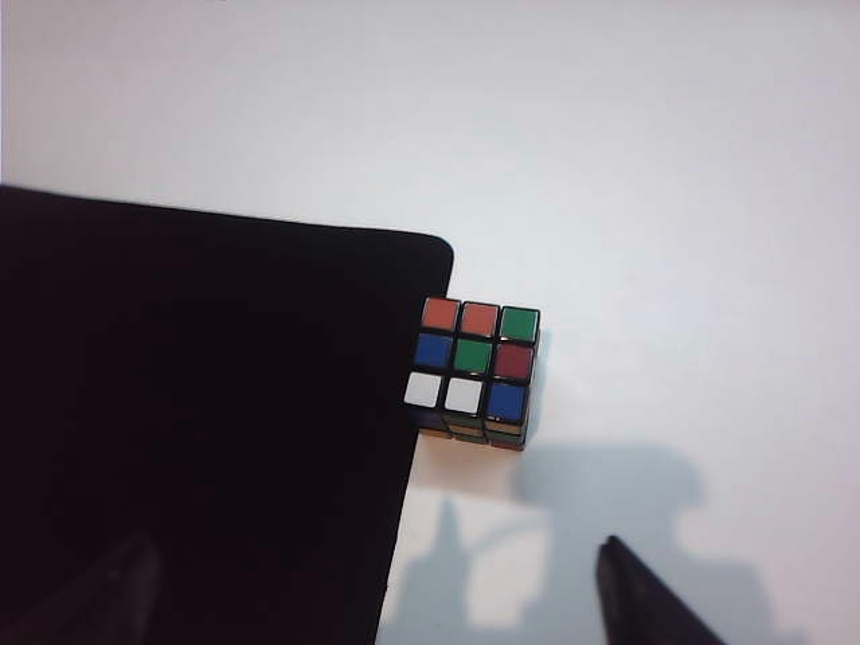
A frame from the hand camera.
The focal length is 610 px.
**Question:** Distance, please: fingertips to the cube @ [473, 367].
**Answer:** roughly 188 mm

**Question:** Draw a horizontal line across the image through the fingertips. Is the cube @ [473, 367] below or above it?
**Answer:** above

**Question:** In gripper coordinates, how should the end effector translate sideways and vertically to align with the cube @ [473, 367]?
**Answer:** 22 mm to the right, 84 mm down

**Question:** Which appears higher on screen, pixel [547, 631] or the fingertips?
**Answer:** the fingertips

